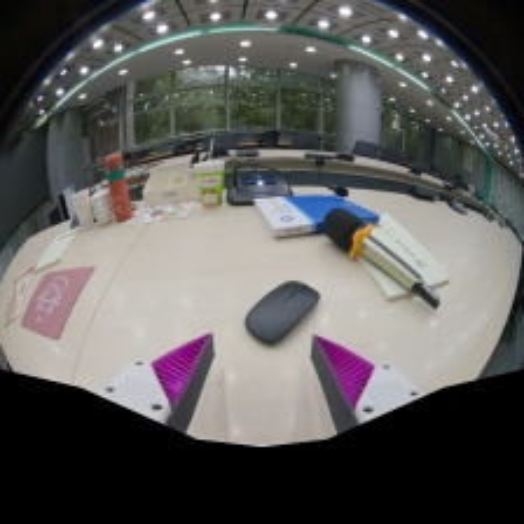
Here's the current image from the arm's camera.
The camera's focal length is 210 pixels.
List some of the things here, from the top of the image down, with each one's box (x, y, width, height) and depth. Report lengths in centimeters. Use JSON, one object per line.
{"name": "red bottle", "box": [105, 152, 28, 70], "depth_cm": 50.3}
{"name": "green and white cup", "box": [194, 159, 31, 49], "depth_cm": 50.4}
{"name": "beige box", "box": [143, 166, 56, 42], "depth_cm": 63.7}
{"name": "white mug", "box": [91, 189, 21, 38], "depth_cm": 48.7}
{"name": "blue and white book", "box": [255, 196, 124, 40], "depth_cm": 45.8}
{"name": "white paper sheet", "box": [126, 201, 68, 24], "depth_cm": 56.1}
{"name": "black microphone", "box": [323, 208, 117, 101], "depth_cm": 35.0}
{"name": "white paper sheet", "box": [358, 213, 91, 86], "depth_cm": 45.2}
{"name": "black computer mouse", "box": [246, 281, 74, 63], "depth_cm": 25.2}

